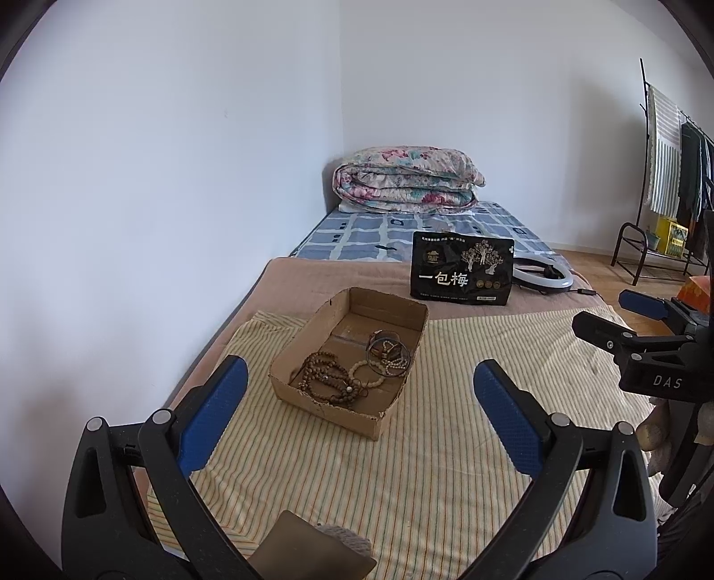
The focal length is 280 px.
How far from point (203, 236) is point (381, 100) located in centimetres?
150.0

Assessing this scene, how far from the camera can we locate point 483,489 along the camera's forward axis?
9.22 inches

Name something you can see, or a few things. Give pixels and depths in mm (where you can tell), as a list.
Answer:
- cardboard tray (303, 352): 427 mm
- clothes rack (645, 149)
- folded floral quilt (408, 181): 1251 mm
- striped cloth (401, 468): 277 mm
- pale bead bracelet (367, 373)
- blue checked sheet (357, 231): 1082 mm

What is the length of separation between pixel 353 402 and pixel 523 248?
2.979ft

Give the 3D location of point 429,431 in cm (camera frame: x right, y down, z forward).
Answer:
(9.6, 20.2, 32.3)

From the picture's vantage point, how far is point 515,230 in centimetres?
111.7

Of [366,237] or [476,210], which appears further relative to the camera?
[476,210]

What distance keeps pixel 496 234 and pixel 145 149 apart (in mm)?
1182

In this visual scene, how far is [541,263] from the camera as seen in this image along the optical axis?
73.9cm

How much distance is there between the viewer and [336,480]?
0.267 m

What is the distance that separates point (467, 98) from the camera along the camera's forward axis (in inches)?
53.35

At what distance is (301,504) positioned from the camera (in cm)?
23.4

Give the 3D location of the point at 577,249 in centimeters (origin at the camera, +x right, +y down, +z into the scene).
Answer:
(176.8, -26.1, 168.6)

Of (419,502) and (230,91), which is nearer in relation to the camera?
(419,502)

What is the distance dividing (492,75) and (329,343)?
1.863 meters

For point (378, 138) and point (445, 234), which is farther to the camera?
point (378, 138)

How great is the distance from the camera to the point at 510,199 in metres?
1.628

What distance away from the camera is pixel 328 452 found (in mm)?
303
